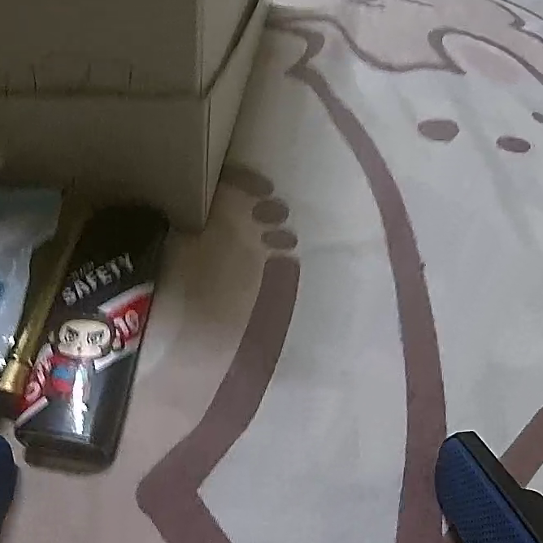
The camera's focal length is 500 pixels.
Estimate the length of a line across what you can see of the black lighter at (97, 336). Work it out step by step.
True span ≈ 2.5 cm
Edge pixels: (46, 324), (139, 347)
Span in pixels = √((139 - 46)² + (347 - 324)²) = 96 px
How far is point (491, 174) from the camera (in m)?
0.189
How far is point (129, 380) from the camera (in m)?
0.122
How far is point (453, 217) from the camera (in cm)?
16.9
